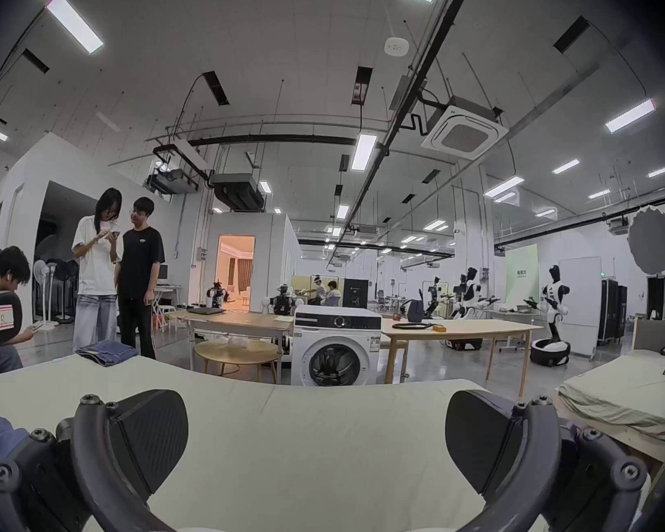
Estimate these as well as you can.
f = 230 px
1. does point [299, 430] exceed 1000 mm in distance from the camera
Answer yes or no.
no
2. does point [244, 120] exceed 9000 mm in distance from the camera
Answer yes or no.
no
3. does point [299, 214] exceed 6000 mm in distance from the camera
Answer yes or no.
yes
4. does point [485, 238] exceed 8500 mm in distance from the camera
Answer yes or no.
no
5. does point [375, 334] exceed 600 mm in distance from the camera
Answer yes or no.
yes
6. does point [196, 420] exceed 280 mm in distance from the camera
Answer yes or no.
yes
